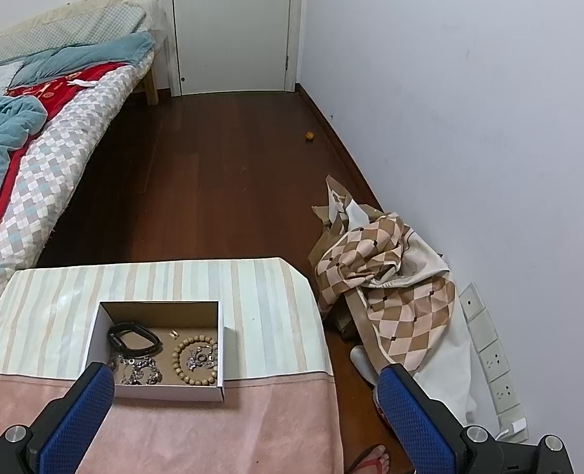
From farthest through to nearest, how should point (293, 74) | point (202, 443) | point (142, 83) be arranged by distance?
point (293, 74)
point (142, 83)
point (202, 443)

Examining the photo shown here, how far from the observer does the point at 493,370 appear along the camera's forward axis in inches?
25.14

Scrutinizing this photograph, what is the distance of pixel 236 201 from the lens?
1.328 metres

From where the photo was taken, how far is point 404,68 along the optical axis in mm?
967

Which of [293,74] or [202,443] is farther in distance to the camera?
[293,74]

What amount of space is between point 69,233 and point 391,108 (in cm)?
138.6

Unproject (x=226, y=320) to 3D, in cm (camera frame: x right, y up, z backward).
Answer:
(-9.7, -12.5, -46.1)

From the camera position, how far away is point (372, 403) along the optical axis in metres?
0.797

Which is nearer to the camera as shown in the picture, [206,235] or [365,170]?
[206,235]

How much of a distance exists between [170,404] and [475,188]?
0.836m

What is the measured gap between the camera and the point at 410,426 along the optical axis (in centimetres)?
8.4

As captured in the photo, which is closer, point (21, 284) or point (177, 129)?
point (21, 284)

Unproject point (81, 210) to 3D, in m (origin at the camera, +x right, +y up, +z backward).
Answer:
(-0.926, 0.143, -1.190)

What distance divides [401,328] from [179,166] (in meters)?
1.242

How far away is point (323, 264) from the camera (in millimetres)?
871

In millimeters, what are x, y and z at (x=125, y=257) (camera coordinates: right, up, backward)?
(-607, -66, -1052)

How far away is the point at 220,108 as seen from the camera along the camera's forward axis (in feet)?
6.569

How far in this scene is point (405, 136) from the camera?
1.054 m

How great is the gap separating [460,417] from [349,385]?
34.3 centimetres

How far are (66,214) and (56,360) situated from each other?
106.9cm

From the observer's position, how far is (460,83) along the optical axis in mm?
722

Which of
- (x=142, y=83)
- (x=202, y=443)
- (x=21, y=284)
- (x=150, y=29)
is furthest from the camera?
(x=142, y=83)

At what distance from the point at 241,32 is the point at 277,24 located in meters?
0.253
